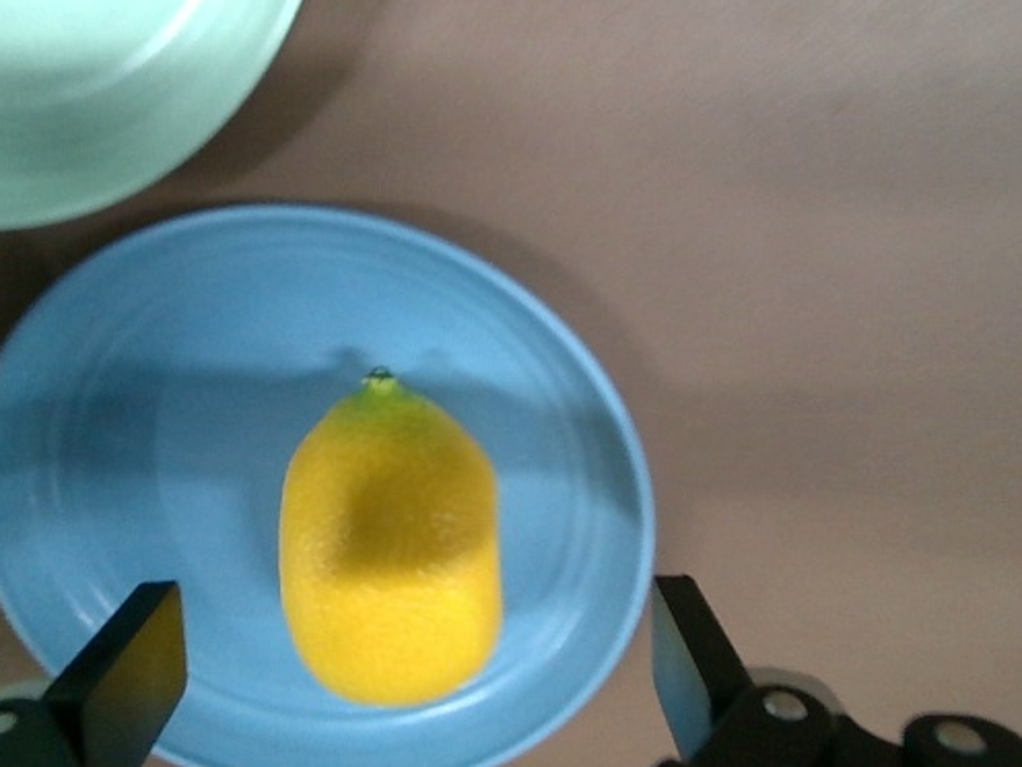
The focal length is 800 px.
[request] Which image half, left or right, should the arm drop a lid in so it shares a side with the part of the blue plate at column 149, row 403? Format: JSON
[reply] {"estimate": "left"}
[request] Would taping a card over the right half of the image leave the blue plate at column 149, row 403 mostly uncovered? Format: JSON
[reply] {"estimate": "yes"}
